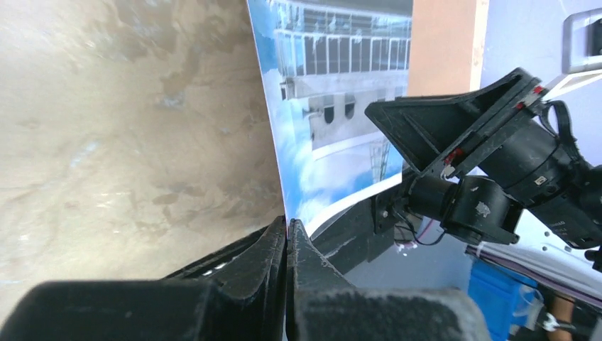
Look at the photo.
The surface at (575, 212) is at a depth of 22.6 cm.
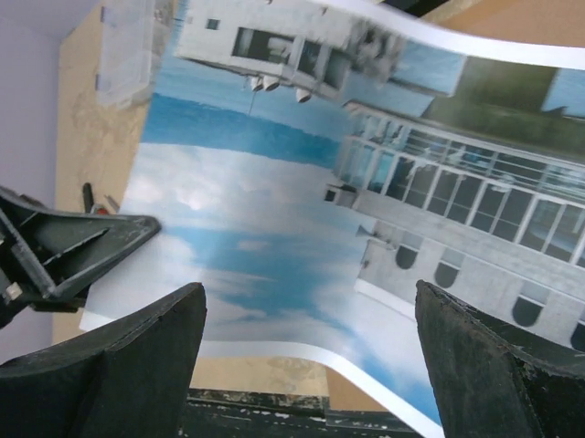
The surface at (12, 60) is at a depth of 84.2 cm.
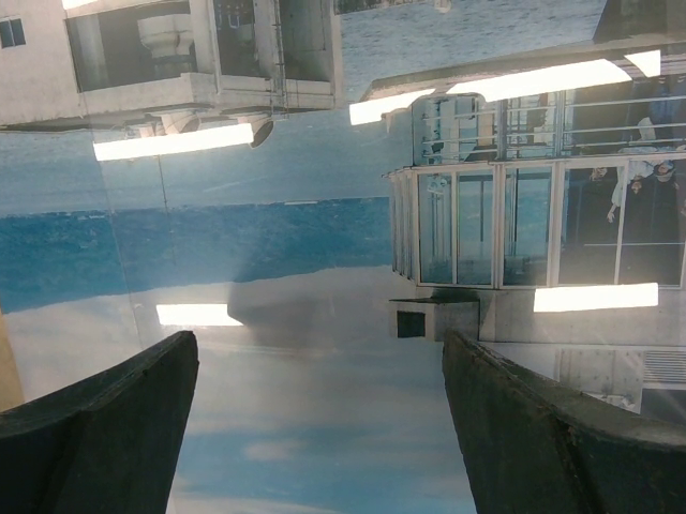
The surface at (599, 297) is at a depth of 13.9 cm.
